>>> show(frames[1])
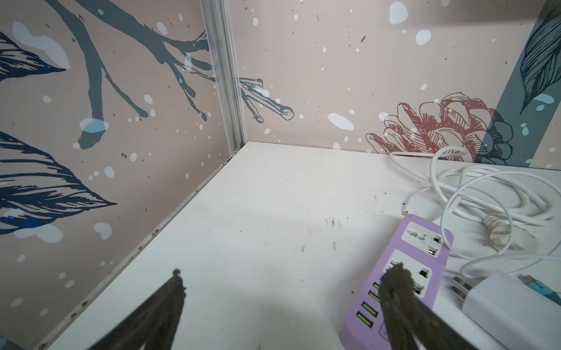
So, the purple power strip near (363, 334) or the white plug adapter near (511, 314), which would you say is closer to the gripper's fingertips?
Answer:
the purple power strip
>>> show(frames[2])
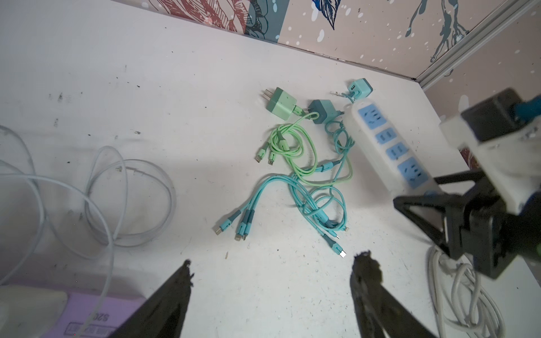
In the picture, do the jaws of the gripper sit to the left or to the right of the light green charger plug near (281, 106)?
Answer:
left
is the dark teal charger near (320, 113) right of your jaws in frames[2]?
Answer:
yes
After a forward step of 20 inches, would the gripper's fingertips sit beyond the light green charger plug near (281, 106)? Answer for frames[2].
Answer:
yes
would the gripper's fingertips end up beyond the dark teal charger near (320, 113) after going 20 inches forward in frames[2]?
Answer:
yes
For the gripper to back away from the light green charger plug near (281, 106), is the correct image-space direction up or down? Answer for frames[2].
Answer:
down
